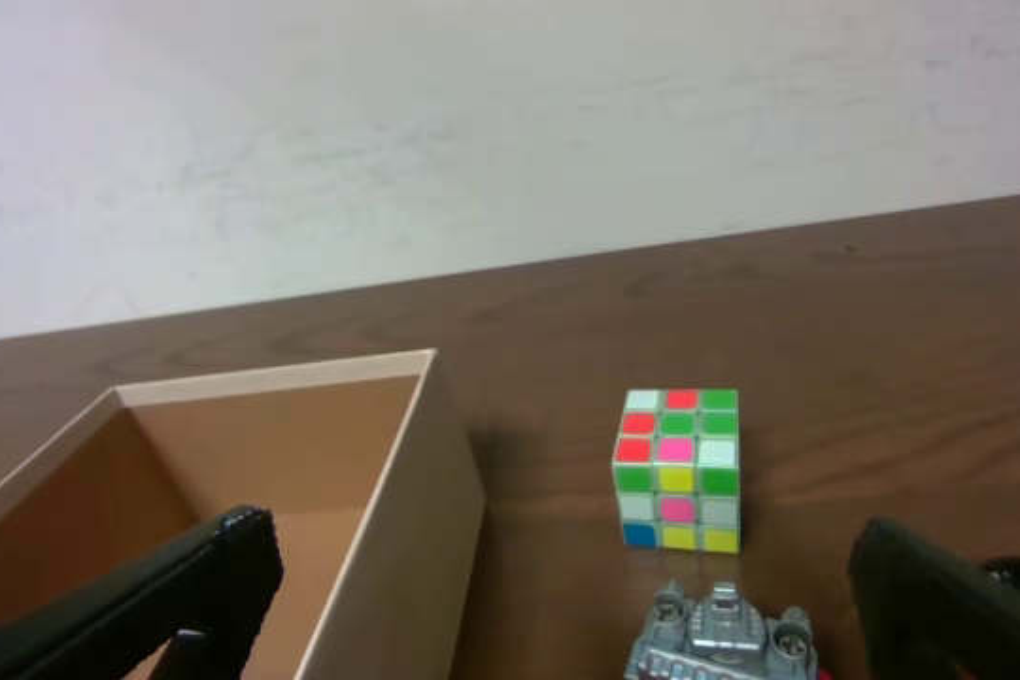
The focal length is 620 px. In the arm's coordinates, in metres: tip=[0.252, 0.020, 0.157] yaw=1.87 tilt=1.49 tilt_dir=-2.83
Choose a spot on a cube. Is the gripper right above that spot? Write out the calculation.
Cube: at (679, 469)
Going straight down, the gripper lands: below the image
Gap right in the image ≈ 0.028 m
Gap up in the image ≈ 0.138 m
Image right, in the arm's axes = (cos(yaw), sin(yaw)) = (cos(1.87), sin(1.87)) = (-0.295, 0.956)
Image up, in the arm's axes = (-sin(yaw), cos(yaw)) = (-0.956, -0.295)
Move = gap right × image right + gap up × image up = 0.028 × (-0.295, 0.956) + 0.138 × (-0.956, -0.295) = (-0.140, -0.014) m
New position = tip + move = (0.252, 0.020) + (-0.140, -0.014) = (0.112, 0.006) m
Length of the move = √((-0.140)² + (-0.014)²) = 0.141 m
Lined up (within 0.02 m)? 0.141 ≥ 0.02, so no
